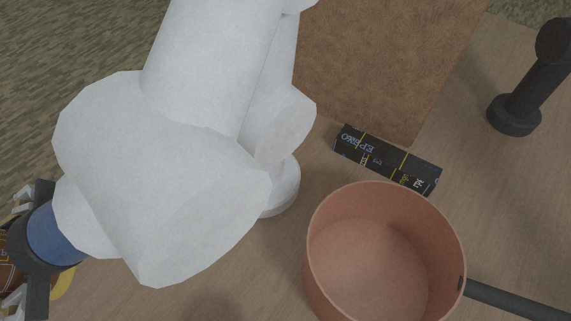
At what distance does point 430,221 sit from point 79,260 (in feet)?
1.414

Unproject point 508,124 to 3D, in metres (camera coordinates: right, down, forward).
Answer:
(0.431, -0.070, 0.700)

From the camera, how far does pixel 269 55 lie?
1.192 ft

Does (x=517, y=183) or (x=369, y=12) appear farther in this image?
(x=517, y=183)

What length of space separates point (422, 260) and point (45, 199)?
19.86 inches

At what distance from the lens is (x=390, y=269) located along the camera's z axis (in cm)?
55.3

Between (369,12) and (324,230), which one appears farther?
(324,230)

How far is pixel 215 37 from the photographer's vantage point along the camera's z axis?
0.243 meters

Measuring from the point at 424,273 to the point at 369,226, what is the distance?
4.21 inches

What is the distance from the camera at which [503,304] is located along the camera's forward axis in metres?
0.418

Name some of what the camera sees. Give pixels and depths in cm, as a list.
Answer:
- pot (393, 260): 56.0 cm
- box (387, 160): 62.8 cm

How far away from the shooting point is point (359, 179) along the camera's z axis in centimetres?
64.7

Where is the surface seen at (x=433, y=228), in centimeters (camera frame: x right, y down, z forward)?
(20.9, 9.6, 51.1)

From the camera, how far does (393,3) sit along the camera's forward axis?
1.629 feet

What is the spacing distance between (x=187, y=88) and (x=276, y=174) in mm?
334

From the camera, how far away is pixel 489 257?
0.574 m

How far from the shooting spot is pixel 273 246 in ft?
1.867
